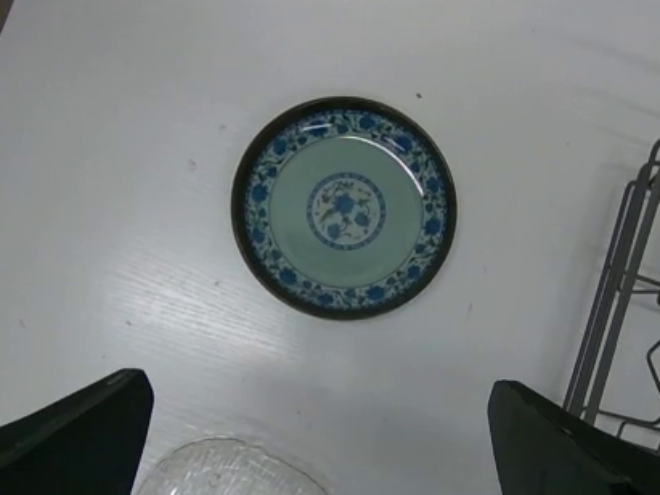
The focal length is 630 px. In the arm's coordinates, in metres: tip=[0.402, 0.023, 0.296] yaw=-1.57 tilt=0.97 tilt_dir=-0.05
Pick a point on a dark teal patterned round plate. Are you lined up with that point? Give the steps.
Dark teal patterned round plate: pixel (344, 198)
Going straight down, the gripper lands at: (303, 377)
Gap right in the picture ≈ 0.027 m
Gap up in the picture ≈ 0.123 m
Picture right, in the arm's axes = (cos(yaw), sin(yaw)) = (cos(-1.57), sin(-1.57)) = (0.001, -1.000)
Picture up, in the arm's axes = (-sin(yaw), cos(yaw)) = (1.000, 0.001)
Move = gap right × picture right + gap up × picture up = 0.027 × (0.001, -1.000) + 0.123 × (1.000, 0.001) = (0.123, -0.027) m
Target = tip + move = (0.402, 0.023) + (0.123, -0.027) = (0.525, -0.004) m
Distance to move = √(0.123² + (-0.027)²) = 0.126 m
Lined up (within 0.02 m)? 0.126 ≥ 0.02, so no
